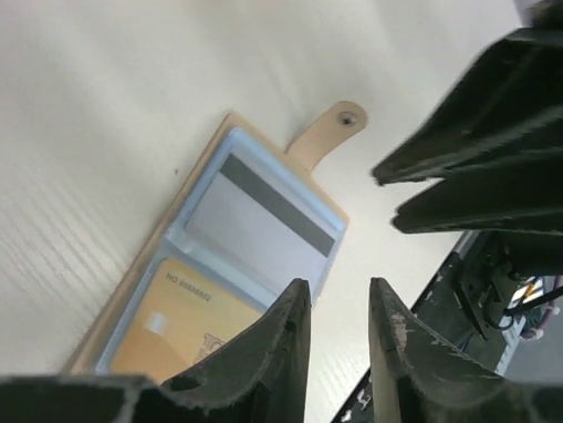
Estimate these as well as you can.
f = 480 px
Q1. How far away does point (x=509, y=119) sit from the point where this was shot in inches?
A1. 6.4 inches

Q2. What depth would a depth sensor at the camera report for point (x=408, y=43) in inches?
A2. 15.0 inches

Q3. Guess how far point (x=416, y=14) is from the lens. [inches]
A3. 15.4 inches

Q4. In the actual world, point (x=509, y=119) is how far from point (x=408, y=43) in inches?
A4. 9.5 inches

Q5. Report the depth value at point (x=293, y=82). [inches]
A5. 11.7 inches

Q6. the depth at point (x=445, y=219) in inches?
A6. 7.4 inches

